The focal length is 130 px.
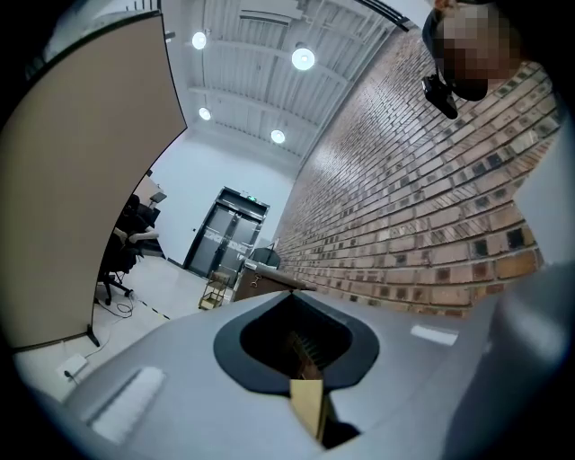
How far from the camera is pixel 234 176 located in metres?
4.76

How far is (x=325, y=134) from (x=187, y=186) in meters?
4.88

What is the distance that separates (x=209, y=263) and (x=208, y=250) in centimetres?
44.5

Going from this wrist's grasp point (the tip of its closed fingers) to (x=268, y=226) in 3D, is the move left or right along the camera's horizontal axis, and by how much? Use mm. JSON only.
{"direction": "left", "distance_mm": 714}

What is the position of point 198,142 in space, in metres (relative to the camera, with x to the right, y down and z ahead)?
(-3.768, -3.570, 4.515)

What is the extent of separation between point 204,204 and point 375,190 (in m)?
4.96

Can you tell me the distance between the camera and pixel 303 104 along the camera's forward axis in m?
3.55

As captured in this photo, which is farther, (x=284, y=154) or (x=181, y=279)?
(x=284, y=154)

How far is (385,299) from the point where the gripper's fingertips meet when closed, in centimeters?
50.9

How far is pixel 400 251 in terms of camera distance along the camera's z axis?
1.417 feet

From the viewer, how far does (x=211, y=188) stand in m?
4.42

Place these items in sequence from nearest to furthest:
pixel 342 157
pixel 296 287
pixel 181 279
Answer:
pixel 296 287 → pixel 342 157 → pixel 181 279

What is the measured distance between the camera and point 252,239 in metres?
4.57

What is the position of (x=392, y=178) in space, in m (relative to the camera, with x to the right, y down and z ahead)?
(0.554, -0.262, 0.595)

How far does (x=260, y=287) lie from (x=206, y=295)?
2.26m

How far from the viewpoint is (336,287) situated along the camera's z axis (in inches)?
27.84

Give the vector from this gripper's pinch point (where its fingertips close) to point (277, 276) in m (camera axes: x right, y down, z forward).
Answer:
(-0.064, 0.198, 0.559)

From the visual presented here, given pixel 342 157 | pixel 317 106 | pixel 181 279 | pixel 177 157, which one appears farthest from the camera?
pixel 177 157

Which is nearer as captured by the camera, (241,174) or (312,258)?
(312,258)

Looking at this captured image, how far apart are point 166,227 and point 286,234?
13.696 feet

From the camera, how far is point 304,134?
14.952ft

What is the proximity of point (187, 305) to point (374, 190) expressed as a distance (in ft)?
9.61

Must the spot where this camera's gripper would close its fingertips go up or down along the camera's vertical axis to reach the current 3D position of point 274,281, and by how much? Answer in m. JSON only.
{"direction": "down", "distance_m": 0.225}

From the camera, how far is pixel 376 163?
763 millimetres

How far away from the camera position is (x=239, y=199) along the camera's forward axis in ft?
15.49

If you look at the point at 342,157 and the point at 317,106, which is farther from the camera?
the point at 317,106

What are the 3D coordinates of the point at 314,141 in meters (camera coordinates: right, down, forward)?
(0.925, -3.075, 4.328)
